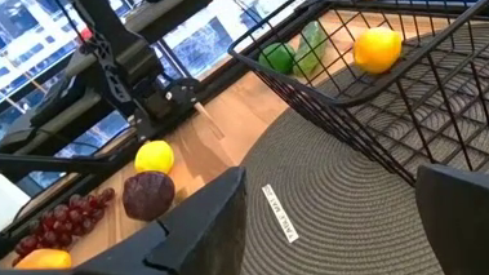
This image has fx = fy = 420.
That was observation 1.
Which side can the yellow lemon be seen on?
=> right
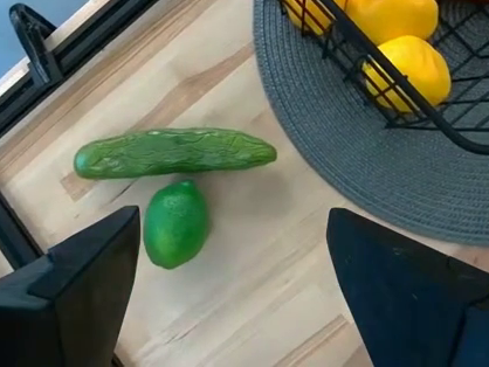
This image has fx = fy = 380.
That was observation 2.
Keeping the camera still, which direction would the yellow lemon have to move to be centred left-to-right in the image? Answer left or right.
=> left
